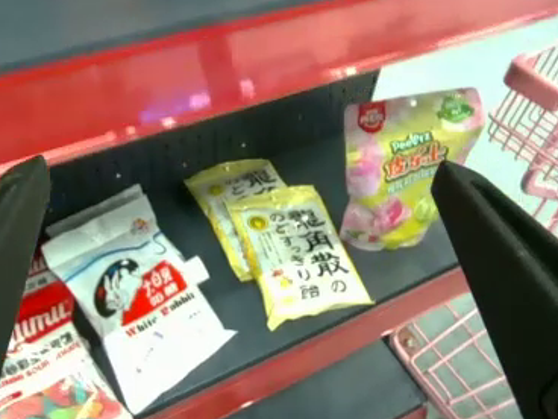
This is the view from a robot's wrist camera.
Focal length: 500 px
**In this picture, how far from the camera is the surface at (x=150, y=216)?**
Close to 610 mm.

**Does the camera see the surface at (x=243, y=305) from a shorter distance than the surface at (x=176, y=120)? (yes/no)**
No.

**At what distance from the camera does the surface at (x=176, y=75) appear?**
About 219 mm.

**Report the depth value at the surface at (x=150, y=179).**
I'd say 678 mm.

**What is the depth value of the surface at (x=90, y=236)?**
Somewhere near 566 mm.

**Range to the surface at (x=223, y=26)?**
Depth: 224 mm.

**Distance, the surface at (x=176, y=75) to the surface at (x=223, y=26)?**
Best guess: 31 mm.

